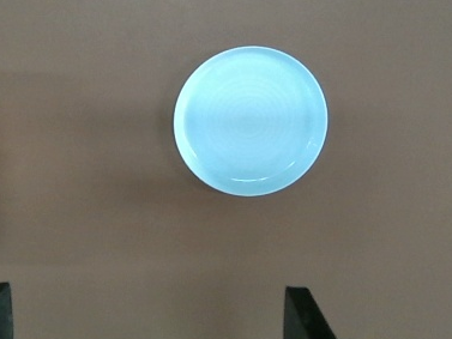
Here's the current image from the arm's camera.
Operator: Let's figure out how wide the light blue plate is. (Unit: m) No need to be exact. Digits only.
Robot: 0.18
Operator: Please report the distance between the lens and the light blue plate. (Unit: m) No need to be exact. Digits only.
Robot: 0.57
